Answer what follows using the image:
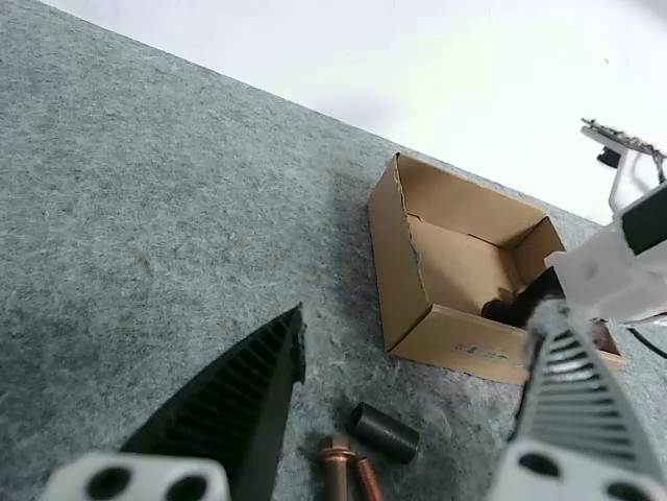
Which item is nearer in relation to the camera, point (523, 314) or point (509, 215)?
point (523, 314)

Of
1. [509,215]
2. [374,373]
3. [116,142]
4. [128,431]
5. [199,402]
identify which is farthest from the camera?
[509,215]

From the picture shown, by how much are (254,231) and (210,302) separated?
0.070m

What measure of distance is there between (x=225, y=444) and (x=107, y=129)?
0.293 metres

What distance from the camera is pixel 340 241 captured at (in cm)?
34.7

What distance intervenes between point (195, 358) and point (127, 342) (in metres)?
0.032

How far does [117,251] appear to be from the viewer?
10.13 inches

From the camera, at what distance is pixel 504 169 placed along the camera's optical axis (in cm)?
52.8

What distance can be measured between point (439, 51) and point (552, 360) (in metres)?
0.397

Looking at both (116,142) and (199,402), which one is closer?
(199,402)

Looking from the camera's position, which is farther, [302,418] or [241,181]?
[241,181]

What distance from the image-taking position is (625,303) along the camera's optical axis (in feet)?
0.780

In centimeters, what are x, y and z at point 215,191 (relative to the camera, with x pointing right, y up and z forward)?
(-8.2, 4.0, 32.5)

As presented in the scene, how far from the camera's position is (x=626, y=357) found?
1.336ft

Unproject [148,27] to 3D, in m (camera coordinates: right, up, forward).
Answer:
(-0.160, 0.191, 0.407)

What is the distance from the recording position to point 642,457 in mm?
73

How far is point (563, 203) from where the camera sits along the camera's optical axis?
1.851ft

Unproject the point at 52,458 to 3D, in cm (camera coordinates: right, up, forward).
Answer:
(-10.8, -8.0, 18.0)

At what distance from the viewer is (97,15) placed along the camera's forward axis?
0.396 m

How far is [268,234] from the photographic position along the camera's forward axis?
31.9 centimetres

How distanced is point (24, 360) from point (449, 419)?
21.9 cm

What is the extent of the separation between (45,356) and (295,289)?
0.449 ft

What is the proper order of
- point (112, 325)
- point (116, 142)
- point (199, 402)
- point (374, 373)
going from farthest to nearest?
1. point (116, 142)
2. point (374, 373)
3. point (112, 325)
4. point (199, 402)
